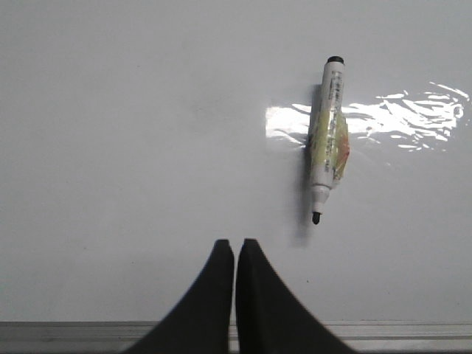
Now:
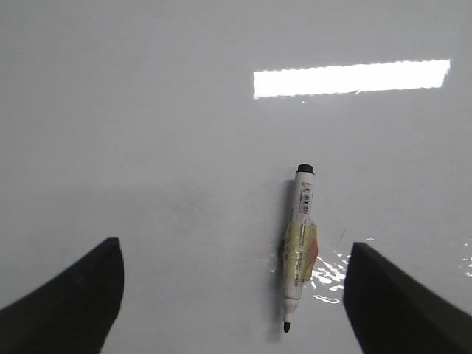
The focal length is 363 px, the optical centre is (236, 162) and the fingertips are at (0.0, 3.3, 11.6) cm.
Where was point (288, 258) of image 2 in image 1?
[317, 145]
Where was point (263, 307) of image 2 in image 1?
[288, 209]
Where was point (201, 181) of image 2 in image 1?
[221, 82]
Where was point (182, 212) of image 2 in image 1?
[200, 111]
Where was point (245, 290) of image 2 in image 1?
[267, 190]
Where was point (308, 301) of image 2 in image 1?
[338, 205]
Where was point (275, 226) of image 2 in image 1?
[301, 128]
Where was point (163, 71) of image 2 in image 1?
out of view
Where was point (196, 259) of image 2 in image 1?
[213, 157]
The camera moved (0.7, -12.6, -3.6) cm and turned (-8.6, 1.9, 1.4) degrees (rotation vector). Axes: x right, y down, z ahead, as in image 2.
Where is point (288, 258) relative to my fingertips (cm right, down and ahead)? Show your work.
Same point in image 1: (317, 145)
Lens distortion: small
Corrected for the turn = (317, 145) rotated by (8.6, -1.9, -1.4) degrees = (305, 88)
Parallax in y = 88 − 258 = -170 px
Pixels from centre = 88 − 162 = -74 px
Depth = (focal length × move down − pixels from centre × move ahead) ÷ parallax = (363 × (-12.6) − (-74) × (-3.6)) ÷ (-170) = (-4573.8 − 266.4) ÷ (-170) = -4840.2 ÷ (-170) = 28.5 cm
Right of the camera = (x − centre x) × depth ÷ focal length = (288 − 236) × 28.5 ÷ 363 = 4.1 cm
Down from the camera = (y − centre y) × depth ÷ focal length = (258 − 162) × 28.5 ÷ 363 = 7.5 cm
From the fingertips = (right, down, depth) − fingertips = (4.1, 7.5, 28.5) − (0.0, 3.3, 11.6) = (4.1, 4.2, 16.9) cm
Would the fingertips close on that exact spot? no
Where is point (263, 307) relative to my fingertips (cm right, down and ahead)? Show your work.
Same point in image 1: (288, 209)
Lens distortion: small
Corrected for the turn = (288, 209) rotated by (8.6, -1.9, -1.4) degrees = (276, 153)
Parallax in y = 153 − 307 = -154 px
Pixels from centre = 153 − 162 = -9 px
Depth = (focal length × move down − pixels from centre × move ahead) ÷ parallax = (363 × (-12.6) − (-9) × (-3.6)) ÷ (-154) = (-4573.8 − 32.4) ÷ (-154) = -4606.2 ÷ (-154) = 29.9 cm
Right of the camera = (x − centre x) × depth ÷ focal length = (263 − 236) × 29.9 ÷ 363 = 2.2 cm
Down from the camera = (y − centre y) × depth ÷ focal length = (307 − 162) × 29.9 ÷ 363 = 11.9 cm
From the fingertips = (right, down, depth) − fingertips = (2.2, 11.9, 29.9) − (0.0, 3.3, 11.6) = (2.2, 8.6, 18.3) cm
Would the fingertips close on that exact spot? no
